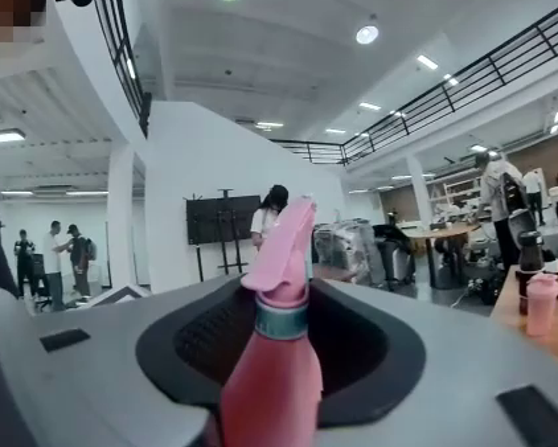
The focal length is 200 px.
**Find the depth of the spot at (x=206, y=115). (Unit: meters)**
3.11 m

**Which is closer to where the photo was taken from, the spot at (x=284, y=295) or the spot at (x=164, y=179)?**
the spot at (x=284, y=295)

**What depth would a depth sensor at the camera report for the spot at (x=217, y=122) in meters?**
3.17 m

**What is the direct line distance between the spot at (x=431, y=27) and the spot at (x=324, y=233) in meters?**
4.74 m

